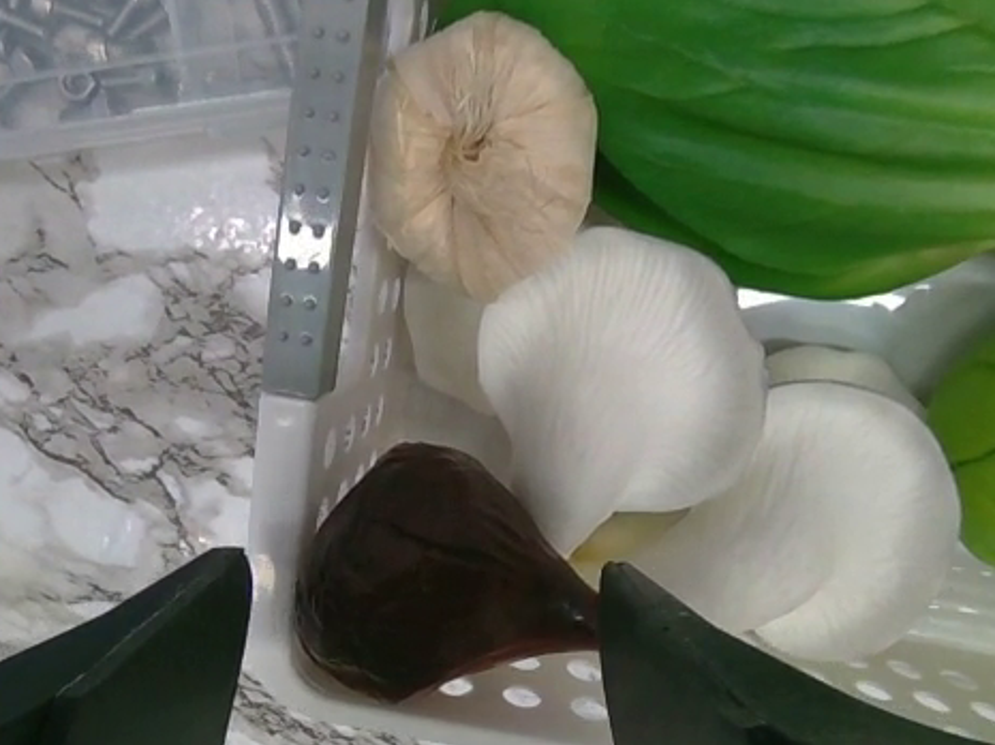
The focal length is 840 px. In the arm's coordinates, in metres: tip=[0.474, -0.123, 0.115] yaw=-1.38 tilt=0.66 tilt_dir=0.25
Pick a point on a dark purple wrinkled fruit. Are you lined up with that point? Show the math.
Dark purple wrinkled fruit: at (431, 583)
Where the gripper would land, going straight down: (417, 582)
Gap right in the picture ~ 0.003 m
Gap up in the picture ~ -0.001 m
Picture right, in the arm's axes = (cos(yaw), sin(yaw)) = (cos(-1.38), sin(-1.38)) = (0.190, -0.982)
Picture up, in the arm's axes = (-sin(yaw), cos(yaw)) = (0.982, 0.190)
Move = gap right * picture right + gap up * picture up = 0.003 * (0.190, -0.982) + (-0.001) * (0.982, 0.190) = (0.000, -0.003) m
New position = tip + move = (0.474, -0.123) + (0.000, -0.003) = (0.474, -0.126) m
Distance to move = sqrt(0.000**2 + (-0.003)**2) = 0.003 m
Lined up (within 0.02 m)? 0.003 < 0.02, so yes
